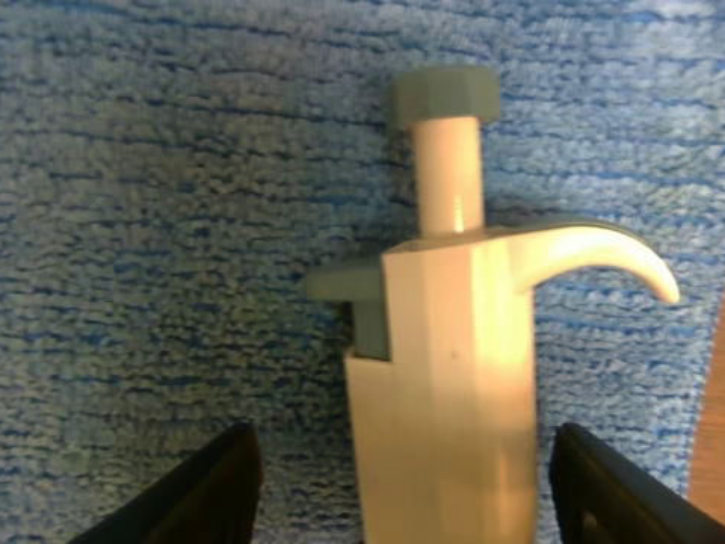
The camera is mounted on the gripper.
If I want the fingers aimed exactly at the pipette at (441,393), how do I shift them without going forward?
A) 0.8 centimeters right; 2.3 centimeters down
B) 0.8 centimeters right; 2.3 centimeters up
B
